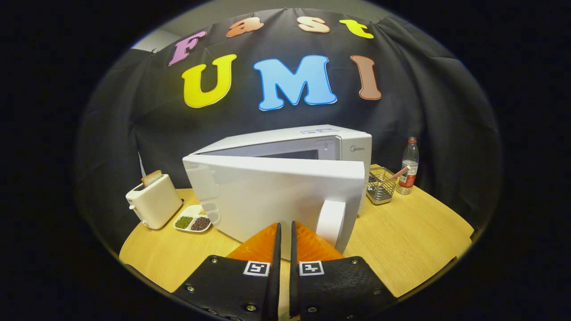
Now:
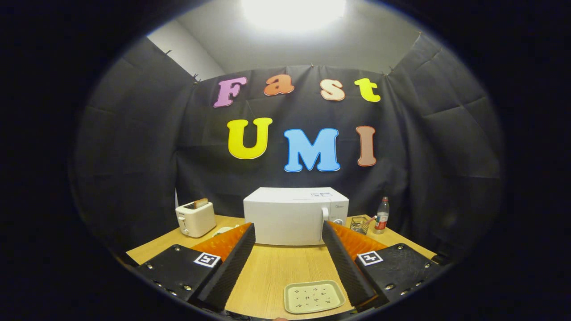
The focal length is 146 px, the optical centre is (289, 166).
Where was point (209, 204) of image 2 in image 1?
[164, 177]
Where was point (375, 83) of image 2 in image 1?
[364, 25]
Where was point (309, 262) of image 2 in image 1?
hidden
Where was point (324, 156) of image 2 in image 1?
[313, 86]
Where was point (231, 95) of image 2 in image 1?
[187, 49]
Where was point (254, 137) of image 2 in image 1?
[215, 79]
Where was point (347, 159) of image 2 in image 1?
[345, 90]
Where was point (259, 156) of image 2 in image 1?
[222, 98]
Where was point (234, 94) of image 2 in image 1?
[191, 47]
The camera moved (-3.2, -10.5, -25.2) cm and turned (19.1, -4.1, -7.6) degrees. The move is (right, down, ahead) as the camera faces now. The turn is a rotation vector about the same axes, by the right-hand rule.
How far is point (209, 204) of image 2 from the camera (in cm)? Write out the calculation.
Match in image 1: (164, 177)
Lens distortion: too large to triangulate
Depth ≈ 63.7 cm
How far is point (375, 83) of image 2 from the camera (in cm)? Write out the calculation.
Match in image 1: (364, 25)
Lens distortion: too large to triangulate
Depth ≈ 87.1 cm
